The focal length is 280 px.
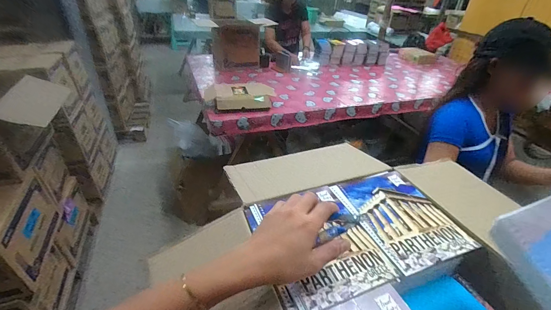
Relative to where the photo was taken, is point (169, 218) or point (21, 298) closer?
point (21, 298)

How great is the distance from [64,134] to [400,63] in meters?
2.662

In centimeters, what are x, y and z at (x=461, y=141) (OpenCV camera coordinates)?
(60.0, -4.4, 90.5)

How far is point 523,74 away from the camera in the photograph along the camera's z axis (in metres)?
0.854

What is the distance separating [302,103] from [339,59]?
998 mm

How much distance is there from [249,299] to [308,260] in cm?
9.9

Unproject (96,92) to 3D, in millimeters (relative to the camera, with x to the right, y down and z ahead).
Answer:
(-1529, -537, 2393)

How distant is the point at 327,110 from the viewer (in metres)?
1.617

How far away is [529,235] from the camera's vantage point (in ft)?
0.951

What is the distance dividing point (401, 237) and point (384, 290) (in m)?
0.105

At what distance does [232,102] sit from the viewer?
1.519 meters

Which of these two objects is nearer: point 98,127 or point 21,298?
point 21,298

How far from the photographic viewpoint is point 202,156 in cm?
191.1

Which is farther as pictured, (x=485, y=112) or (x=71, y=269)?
(x=71, y=269)

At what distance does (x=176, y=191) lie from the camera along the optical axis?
6.219 feet

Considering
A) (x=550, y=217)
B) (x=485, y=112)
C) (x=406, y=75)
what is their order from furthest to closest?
(x=406, y=75), (x=485, y=112), (x=550, y=217)

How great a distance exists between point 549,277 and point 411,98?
5.895 feet

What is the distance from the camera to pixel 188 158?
6.206 feet

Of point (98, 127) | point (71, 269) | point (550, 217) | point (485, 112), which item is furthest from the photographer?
point (98, 127)

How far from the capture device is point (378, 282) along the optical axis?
1.244ft

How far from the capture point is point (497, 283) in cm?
42.7

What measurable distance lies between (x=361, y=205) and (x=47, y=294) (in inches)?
58.15

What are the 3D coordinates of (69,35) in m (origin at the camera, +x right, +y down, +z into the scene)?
(-1.525, -0.881, 2.078)
